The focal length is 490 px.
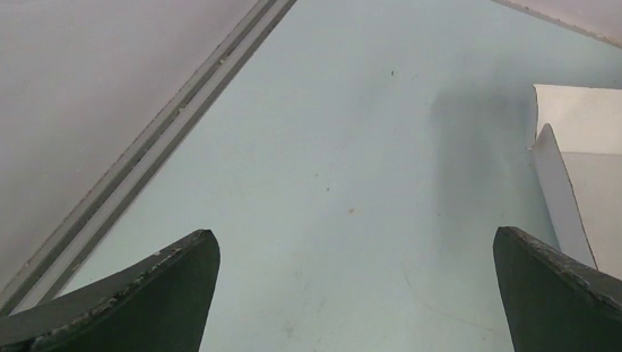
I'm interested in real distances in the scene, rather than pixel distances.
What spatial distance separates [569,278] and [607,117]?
1.275 ft

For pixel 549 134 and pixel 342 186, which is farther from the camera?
pixel 342 186

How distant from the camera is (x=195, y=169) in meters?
0.447

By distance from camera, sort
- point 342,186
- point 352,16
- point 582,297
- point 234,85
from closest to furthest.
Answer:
point 582,297, point 342,186, point 234,85, point 352,16

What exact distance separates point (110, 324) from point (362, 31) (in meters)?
0.507

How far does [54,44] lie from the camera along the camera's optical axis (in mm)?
384

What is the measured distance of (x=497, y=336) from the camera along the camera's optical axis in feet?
1.212

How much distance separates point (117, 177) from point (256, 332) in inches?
8.66

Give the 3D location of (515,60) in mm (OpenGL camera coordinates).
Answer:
(232, 131, -534)

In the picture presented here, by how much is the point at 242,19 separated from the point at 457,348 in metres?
0.453

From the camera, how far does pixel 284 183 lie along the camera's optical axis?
441 millimetres

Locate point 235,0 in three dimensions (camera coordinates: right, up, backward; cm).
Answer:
(-8.7, 20.7, -58.7)

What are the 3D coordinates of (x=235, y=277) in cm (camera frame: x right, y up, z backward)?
(-5.9, -8.1, -39.4)

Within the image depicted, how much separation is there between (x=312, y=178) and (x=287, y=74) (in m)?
0.130

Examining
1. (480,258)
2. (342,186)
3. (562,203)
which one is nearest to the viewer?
(562,203)

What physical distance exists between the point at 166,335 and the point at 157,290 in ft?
0.040

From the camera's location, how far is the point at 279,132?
0.471 metres

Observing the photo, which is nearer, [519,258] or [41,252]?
[519,258]

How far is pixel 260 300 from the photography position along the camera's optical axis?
38.5 cm

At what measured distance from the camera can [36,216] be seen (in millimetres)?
436

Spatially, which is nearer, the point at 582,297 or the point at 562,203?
the point at 582,297

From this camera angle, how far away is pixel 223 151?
45.8 centimetres

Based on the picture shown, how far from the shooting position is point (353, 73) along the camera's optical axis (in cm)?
51.5
